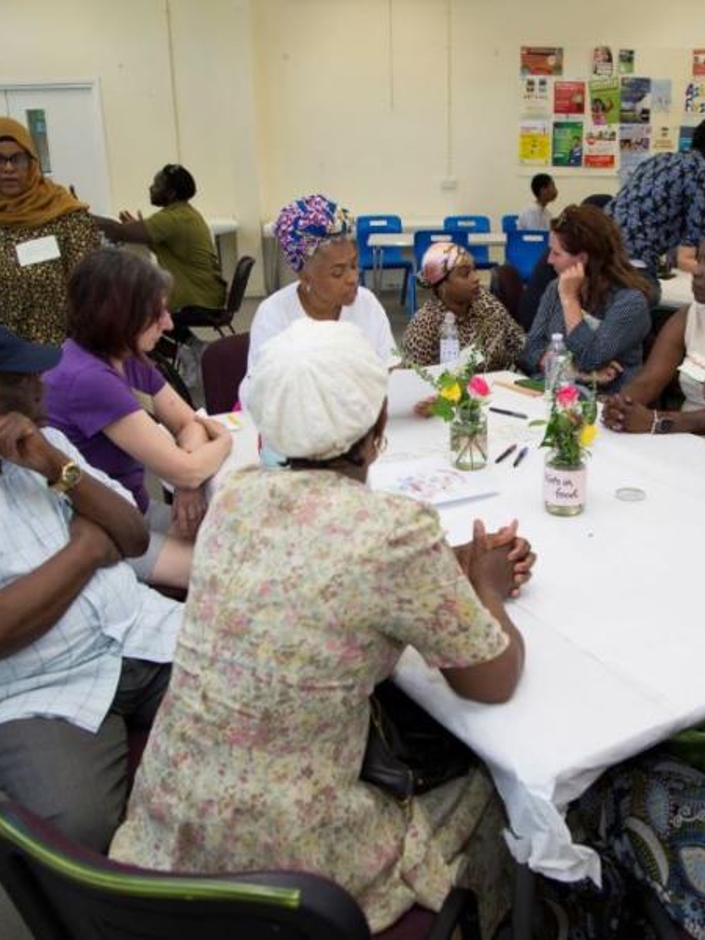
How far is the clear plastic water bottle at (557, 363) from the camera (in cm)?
314.9
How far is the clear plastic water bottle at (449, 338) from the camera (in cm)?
340.2
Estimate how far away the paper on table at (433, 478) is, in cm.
229.3
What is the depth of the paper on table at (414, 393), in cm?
292.0
